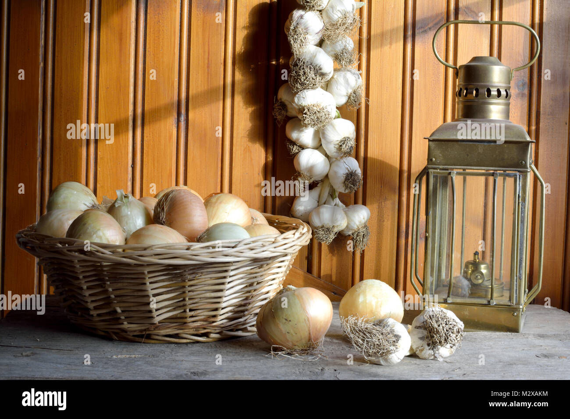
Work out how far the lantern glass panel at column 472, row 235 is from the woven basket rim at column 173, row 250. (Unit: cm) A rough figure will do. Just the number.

35

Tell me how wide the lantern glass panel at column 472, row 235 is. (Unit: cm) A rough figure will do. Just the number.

10

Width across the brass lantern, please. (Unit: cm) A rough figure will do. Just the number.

15

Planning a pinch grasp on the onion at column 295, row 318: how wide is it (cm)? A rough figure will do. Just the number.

8

